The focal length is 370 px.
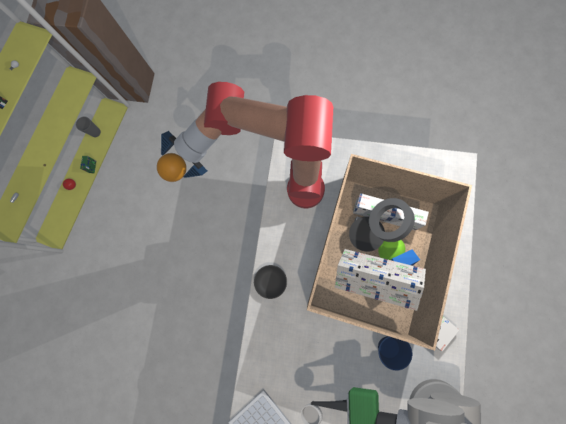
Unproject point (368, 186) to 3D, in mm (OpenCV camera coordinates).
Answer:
(263, -77, 1142)

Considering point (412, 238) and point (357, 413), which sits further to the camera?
point (412, 238)

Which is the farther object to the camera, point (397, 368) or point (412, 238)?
point (412, 238)

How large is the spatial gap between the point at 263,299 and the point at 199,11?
1777 mm

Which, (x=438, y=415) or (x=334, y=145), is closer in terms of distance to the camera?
(x=438, y=415)

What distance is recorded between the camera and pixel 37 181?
5.421 ft

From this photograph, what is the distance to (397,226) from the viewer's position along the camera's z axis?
1.11 m

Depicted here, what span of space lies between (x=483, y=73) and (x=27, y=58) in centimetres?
207.7

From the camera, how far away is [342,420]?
40.47 inches

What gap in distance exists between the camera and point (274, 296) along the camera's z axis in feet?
3.56

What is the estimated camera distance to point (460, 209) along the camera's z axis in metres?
0.92

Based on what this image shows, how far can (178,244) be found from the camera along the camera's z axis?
6.155 ft

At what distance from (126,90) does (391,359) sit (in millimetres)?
1746

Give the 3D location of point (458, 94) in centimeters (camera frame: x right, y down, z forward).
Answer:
(90.0, -60.6, 192.1)

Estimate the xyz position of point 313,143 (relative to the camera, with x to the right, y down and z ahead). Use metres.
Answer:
(0.052, -0.118, 0.645)

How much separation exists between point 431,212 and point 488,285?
87.6 centimetres

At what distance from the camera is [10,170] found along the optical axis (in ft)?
6.62

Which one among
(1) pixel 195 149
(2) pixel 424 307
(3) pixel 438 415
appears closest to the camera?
(3) pixel 438 415

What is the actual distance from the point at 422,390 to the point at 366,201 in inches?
20.76

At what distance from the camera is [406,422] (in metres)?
0.77

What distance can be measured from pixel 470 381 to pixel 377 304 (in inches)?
37.56

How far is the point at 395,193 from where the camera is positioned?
1132 mm

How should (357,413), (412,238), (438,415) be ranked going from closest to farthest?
(438,415)
(357,413)
(412,238)
